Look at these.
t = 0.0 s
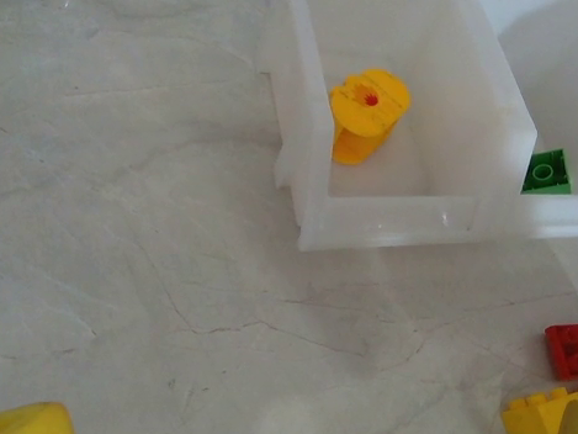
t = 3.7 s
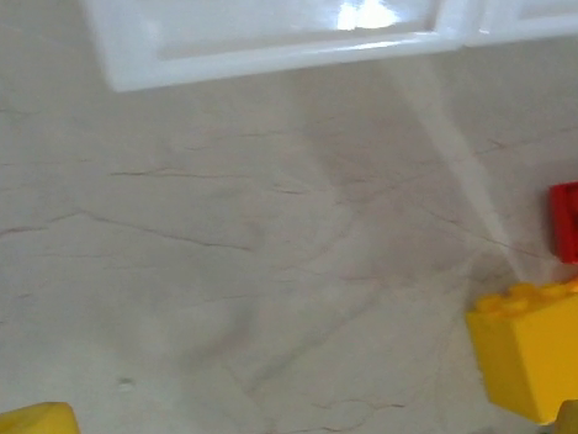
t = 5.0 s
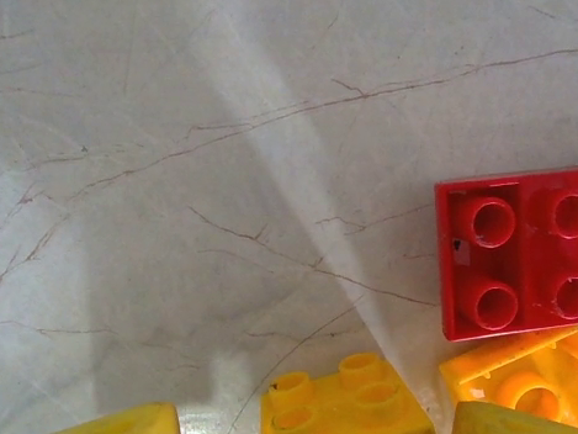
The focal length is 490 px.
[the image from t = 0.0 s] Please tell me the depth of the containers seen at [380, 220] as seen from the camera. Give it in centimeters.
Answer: Looking through the camera, the containers seen at [380, 220] are about 26.0 centimetres away.
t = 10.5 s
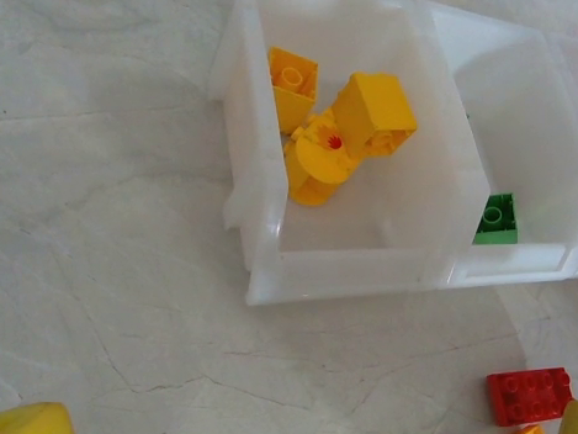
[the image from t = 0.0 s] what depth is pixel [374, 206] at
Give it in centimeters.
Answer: The distance between the lens and pixel [374, 206] is 25.6 centimetres.
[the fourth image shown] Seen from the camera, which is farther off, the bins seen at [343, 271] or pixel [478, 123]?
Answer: Comparing pixel [478, 123] and the bins seen at [343, 271], the more distant object is pixel [478, 123].
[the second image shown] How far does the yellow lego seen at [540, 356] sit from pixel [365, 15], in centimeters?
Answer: The 3D distance between pixel [365, 15] and the yellow lego seen at [540, 356] comes to 12.8 centimetres.
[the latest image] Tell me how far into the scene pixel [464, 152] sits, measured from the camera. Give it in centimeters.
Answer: Measured from the camera, pixel [464, 152] is 27.1 centimetres away.
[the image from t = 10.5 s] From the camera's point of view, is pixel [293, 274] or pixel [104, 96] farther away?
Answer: Looking at pixel [104, 96] and pixel [293, 274], the one further back is pixel [104, 96].
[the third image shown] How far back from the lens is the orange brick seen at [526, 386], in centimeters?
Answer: The picture puts the orange brick seen at [526, 386] at a depth of 10.2 centimetres.
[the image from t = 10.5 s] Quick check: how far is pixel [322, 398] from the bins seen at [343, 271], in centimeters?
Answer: Between pixel [322, 398] and the bins seen at [343, 271], the distance is 7.3 centimetres.
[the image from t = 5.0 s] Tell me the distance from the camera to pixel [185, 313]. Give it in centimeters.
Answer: Pixel [185, 313] lies at roughly 10.9 centimetres from the camera.
